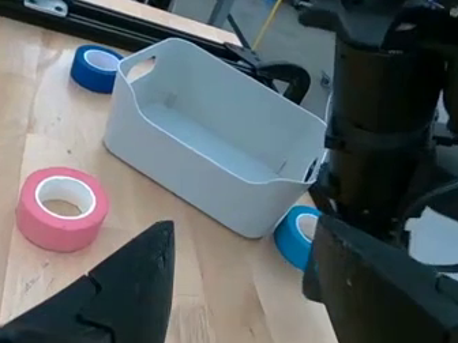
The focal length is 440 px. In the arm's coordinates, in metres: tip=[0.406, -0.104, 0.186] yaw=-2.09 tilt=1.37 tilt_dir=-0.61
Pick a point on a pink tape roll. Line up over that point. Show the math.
Pink tape roll: pixel (60, 233)
Where the gripper would land: below the image
Error right in the image ≈ -0.049 m
Error up in the image ≈ 0.140 m
Image right, in the arm's axes = (cos(yaw), sin(yaw)) = (cos(-2.09), sin(-2.09)) = (-0.496, -0.868)
Image up, in the arm's axes = (-sin(yaw), cos(yaw)) = (0.868, -0.496)
Move = error right × image right + error up × image up = -0.049 × (-0.496, -0.868) + 0.140 × (0.868, -0.496) = (0.146, -0.027) m
New position = tip + move = (0.406, -0.104) + (0.146, -0.027) = (0.552, -0.131) m
Length of the move = √(0.146² + (-0.027)²) = 0.148 m
Lined up already (within 0.02 m)? 0.148 ≥ 0.02, so no
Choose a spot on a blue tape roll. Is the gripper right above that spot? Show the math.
Blue tape roll: pixel (97, 60)
Where the gripper would land: below the image
Error right in the image ≈ -0.079 m
Error up in the image ≈ 0.381 m
Image right, in the arm's axes = (cos(yaw), sin(yaw)) = (cos(-2.09), sin(-2.09)) = (-0.496, -0.868)
Image up, in the arm's axes = (-sin(yaw), cos(yaw)) = (0.868, -0.496)
Move = error right × image right + error up × image up = -0.079 × (-0.496, -0.868) + 0.381 × (0.868, -0.496) = (0.370, -0.120) m
New position = tip + move = (0.406, -0.104) + (0.370, -0.120) = (0.776, -0.224) m
Length of the move = √(0.370² + (-0.120)²) = 0.389 m
Lined up (within 0.02 m)? 0.389 ≥ 0.02, so no
